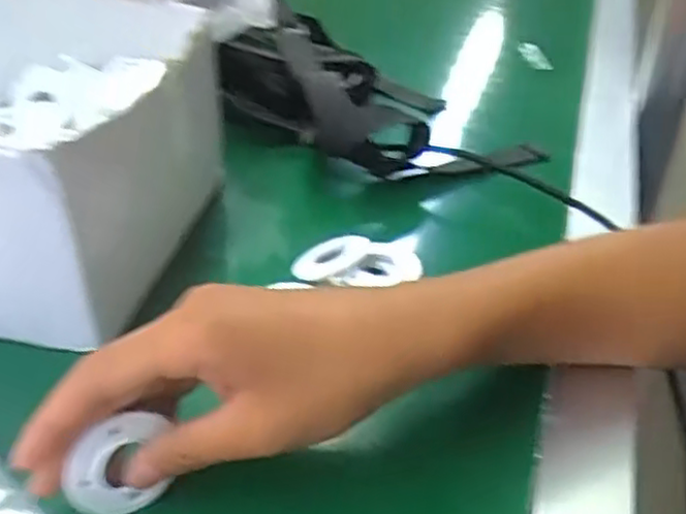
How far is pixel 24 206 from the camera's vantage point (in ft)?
1.15

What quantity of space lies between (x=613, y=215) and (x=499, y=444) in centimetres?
41.3

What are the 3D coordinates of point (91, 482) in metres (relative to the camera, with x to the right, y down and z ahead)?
(-0.097, 0.087, 0.279)

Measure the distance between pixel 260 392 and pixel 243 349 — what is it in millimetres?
18

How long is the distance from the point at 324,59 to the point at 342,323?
363 mm

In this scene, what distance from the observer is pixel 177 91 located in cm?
37.1

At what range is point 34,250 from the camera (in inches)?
14.04

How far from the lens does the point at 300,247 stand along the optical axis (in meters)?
0.65

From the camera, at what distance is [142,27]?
456 mm

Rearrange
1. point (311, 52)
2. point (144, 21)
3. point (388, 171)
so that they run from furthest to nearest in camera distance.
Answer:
point (311, 52)
point (388, 171)
point (144, 21)

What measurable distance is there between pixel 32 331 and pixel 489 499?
0.769 feet

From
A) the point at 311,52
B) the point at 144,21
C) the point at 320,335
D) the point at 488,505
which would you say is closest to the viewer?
the point at 320,335

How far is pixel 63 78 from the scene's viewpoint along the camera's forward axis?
47.5cm

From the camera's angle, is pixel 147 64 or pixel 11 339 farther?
pixel 147 64

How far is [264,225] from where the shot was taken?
2.110ft

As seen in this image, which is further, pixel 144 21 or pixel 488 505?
pixel 144 21

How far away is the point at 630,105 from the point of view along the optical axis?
24.25 inches

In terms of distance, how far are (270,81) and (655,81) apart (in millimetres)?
318

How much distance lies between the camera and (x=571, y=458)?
0.36 m

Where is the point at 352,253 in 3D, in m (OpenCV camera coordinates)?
(0.006, -0.002, 0.415)

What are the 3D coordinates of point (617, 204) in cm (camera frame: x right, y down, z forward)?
(25.1, -4.8, 66.9)

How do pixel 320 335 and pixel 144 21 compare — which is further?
pixel 144 21

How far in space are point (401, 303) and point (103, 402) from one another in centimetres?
11.5
